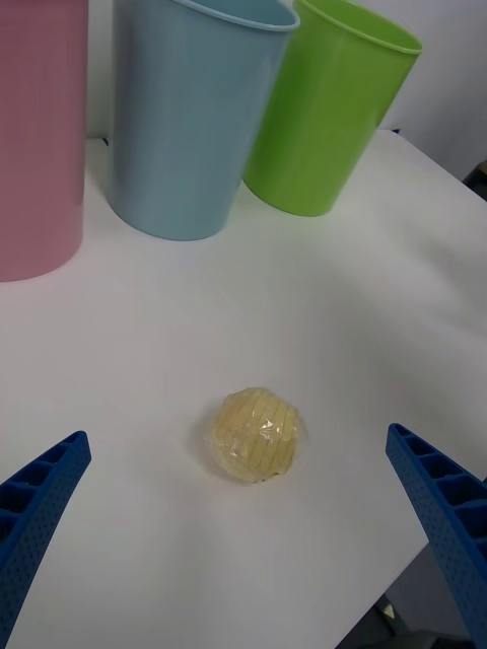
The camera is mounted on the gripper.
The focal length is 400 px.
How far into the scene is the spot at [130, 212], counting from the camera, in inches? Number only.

17.5

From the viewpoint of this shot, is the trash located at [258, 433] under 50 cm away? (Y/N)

Y

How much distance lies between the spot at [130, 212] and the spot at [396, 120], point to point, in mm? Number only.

760

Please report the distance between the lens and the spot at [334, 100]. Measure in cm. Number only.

45.0

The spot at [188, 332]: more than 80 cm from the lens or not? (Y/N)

N

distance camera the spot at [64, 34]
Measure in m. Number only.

0.255

